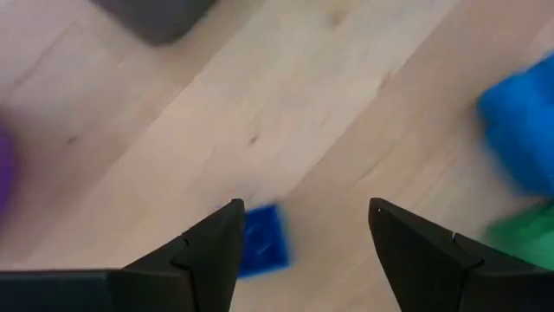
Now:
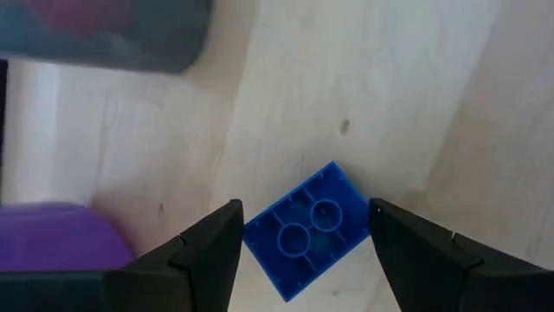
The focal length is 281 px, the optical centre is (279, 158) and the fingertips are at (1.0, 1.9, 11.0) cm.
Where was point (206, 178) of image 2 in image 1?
[128, 133]
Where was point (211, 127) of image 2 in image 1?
[154, 98]
